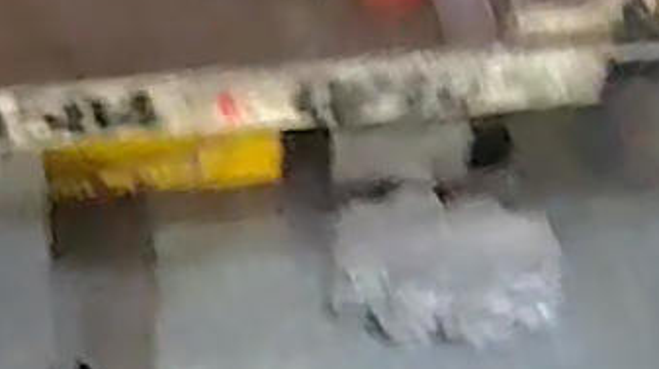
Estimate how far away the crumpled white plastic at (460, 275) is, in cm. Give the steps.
Opposite edges: (331, 265), (562, 267)
Real size ≈ 12.7 cm
Size in pixels = √((562 − 331)² + (267 − 265)²) = 231 px
Focal length ≈ 1100 px
Distance = focal length × real size / size in pixels = 1100 × 12.7 / 231 = 60.5 cm
